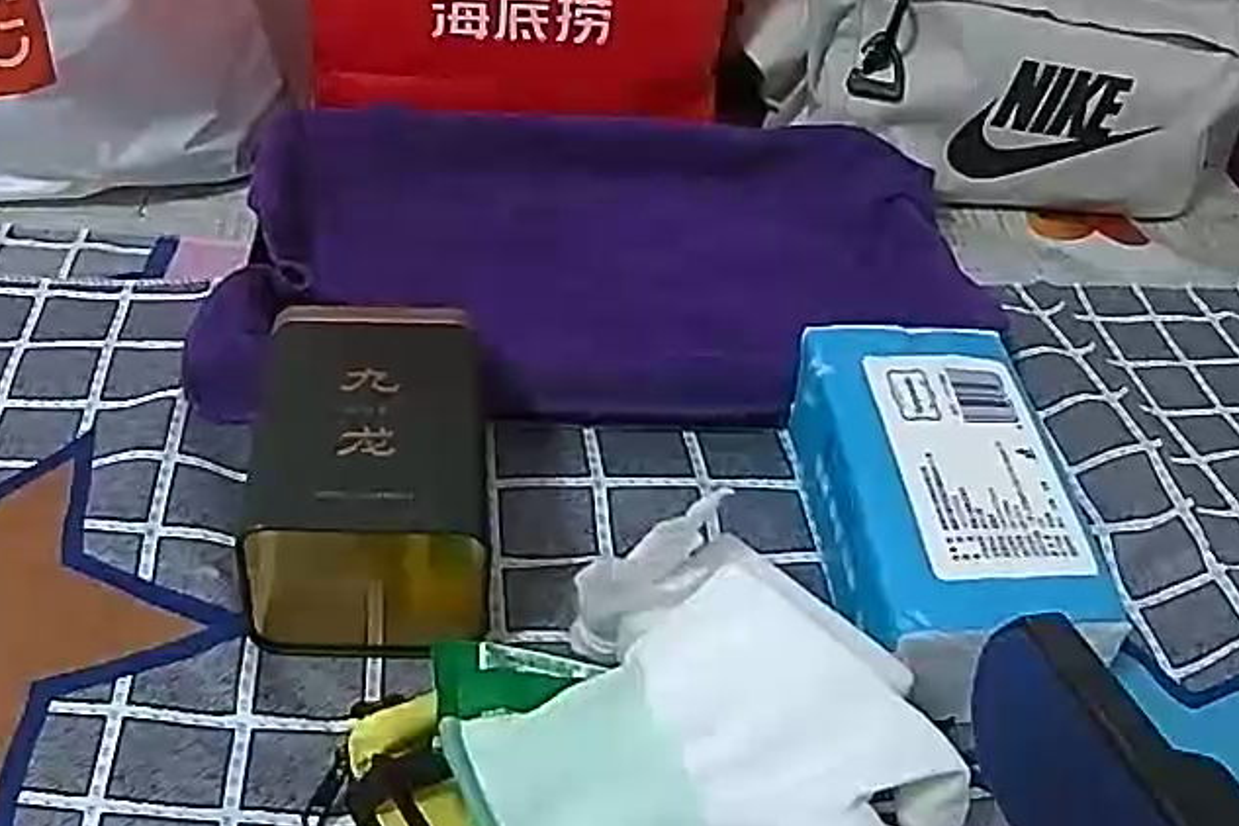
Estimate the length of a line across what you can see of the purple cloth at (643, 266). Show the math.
Real span ≈ 34.3 cm
Edge pixels: (248, 263), (960, 269)
Span in the image = √((960 - 248)² + (269 - 263)²) = 712 px
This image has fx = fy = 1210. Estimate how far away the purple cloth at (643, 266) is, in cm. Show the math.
Distance from the camera = focal length × real span / span in the image = 1210 × 34.3 / 712 = 58.3 cm
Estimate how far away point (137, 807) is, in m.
0.335
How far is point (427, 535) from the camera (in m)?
0.366
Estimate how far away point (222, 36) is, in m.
0.612
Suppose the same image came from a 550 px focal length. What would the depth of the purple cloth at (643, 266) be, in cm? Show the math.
Distance from the camera = focal length × real span / span in the image = 550 × 34.3 / 712 = 26.5 cm
